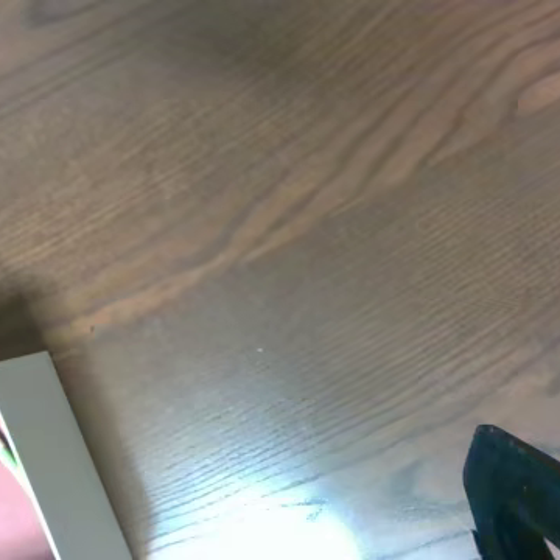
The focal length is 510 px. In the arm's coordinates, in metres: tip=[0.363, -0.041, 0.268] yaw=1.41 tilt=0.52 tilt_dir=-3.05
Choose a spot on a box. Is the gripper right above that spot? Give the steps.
Box: at (17, 507)
Where the gripper would land: (270, 353)
Gap right in the image ≈ -0.195 m
Gap up in the image ≈ -0.123 m
Image right, in the arm's axes = (cos(yaw), sin(yaw)) = (cos(1.41), sin(1.41)) = (0.160, 0.987)
Image up, in the arm's axes = (-sin(yaw), cos(yaw)) = (-0.987, 0.160)
Move = gap right · image right + gap up · image up = -0.195 · (0.160, 0.987) + (-0.123) · (-0.987, 0.160) = (0.090, -0.212) m
Target = tip + move = (0.363, -0.041) + (0.090, -0.212) = (0.453, -0.253) m
Length of the move = √(0.090² + (-0.212)²) = 0.230 m
Lined up (within 0.02 m)? 0.230 ≥ 0.02, so no
